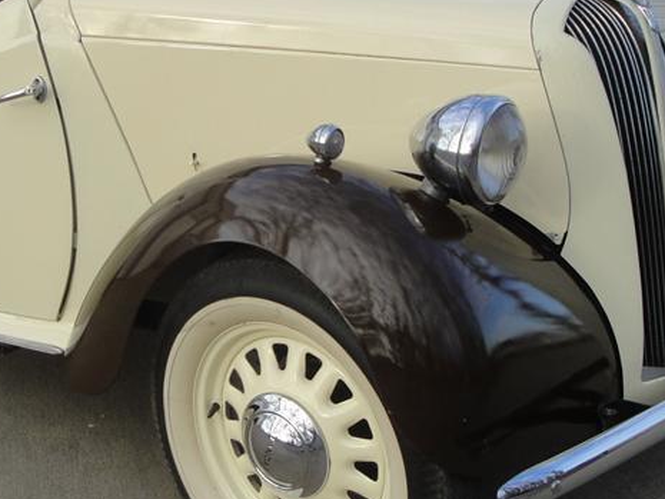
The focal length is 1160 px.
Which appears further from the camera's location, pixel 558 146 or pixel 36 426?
pixel 36 426

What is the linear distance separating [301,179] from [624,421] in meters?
0.77

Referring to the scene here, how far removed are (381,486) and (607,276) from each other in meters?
0.62

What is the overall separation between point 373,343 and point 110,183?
96 cm

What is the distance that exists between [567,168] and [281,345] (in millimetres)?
678

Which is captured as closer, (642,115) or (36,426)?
(642,115)

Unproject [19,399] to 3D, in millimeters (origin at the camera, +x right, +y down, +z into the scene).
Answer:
(-914, 440, 3316)

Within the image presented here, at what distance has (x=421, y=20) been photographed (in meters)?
2.45

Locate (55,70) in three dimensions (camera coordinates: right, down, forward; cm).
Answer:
(-67, -43, 272)

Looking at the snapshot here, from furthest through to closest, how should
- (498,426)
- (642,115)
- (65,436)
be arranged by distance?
(65,436)
(642,115)
(498,426)

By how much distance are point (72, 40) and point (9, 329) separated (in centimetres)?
76

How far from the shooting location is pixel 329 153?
2216 millimetres

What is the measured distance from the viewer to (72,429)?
315 cm

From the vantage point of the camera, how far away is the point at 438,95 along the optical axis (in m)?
2.41

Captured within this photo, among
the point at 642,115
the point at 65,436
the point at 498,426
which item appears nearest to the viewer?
the point at 498,426

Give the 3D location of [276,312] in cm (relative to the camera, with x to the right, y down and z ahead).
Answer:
(-11, 12, 222)

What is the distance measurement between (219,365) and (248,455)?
0.20 meters

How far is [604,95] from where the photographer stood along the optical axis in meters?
2.38

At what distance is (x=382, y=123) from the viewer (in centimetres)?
247

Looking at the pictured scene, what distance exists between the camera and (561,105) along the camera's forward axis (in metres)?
2.36

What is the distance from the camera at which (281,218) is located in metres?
2.17

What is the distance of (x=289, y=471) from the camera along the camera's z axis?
231 cm

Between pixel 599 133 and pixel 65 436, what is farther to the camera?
pixel 65 436
